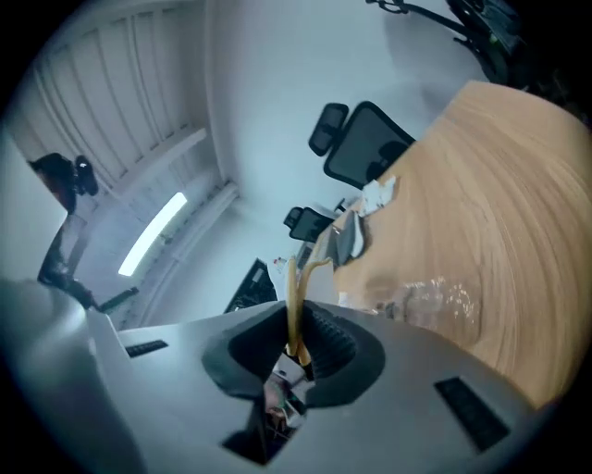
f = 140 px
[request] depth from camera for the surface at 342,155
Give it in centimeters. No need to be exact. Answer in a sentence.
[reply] The camera is separated from the surface at 342,155 by 82 centimeters.
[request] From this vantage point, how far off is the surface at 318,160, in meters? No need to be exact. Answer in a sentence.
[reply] Measured from the camera, the surface at 318,160 is 1.44 meters away.
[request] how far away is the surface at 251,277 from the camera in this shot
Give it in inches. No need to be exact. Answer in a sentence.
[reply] The estimated depth of the surface at 251,277 from the camera is 109 inches.
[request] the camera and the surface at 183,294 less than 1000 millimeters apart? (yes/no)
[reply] No
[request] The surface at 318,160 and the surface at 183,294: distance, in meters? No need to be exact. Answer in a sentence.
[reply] In the real scene, the surface at 318,160 and the surface at 183,294 are separated by 3.31 meters, point to point.
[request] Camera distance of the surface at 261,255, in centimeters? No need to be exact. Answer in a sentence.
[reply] The surface at 261,255 lies at roughly 291 centimeters from the camera.
